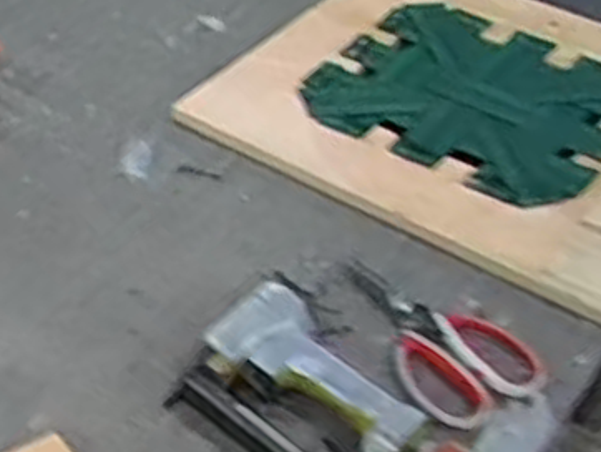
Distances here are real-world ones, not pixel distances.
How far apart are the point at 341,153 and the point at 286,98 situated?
0.110m

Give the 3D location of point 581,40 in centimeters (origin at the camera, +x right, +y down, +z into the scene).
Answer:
(28.1, -18.6, 114.0)

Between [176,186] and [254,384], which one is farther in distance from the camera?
[176,186]

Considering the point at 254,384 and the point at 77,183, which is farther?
the point at 77,183

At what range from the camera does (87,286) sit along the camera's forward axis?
869 mm

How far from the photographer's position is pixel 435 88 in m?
1.098

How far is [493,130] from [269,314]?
0.341m

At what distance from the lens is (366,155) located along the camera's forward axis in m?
0.994

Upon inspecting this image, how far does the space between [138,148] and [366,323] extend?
0.961ft

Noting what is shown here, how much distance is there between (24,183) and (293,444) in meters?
0.369

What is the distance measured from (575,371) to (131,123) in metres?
0.468

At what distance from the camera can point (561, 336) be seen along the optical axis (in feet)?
2.866

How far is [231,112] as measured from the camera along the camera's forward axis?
104.0 cm

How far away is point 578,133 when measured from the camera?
3.440 feet

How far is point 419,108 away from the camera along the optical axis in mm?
1072

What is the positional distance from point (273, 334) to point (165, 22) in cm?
49.9

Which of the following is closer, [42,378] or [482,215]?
[42,378]

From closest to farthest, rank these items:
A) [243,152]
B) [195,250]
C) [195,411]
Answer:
1. [195,411]
2. [195,250]
3. [243,152]

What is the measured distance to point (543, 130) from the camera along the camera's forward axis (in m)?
1.054

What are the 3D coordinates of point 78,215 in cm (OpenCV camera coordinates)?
(-19.4, -1.0, 93.0)

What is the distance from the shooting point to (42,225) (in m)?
0.919

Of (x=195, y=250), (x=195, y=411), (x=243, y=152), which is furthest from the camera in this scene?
(x=243, y=152)

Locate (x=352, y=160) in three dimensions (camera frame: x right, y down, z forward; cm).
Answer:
(4.6, -5.9, 98.9)
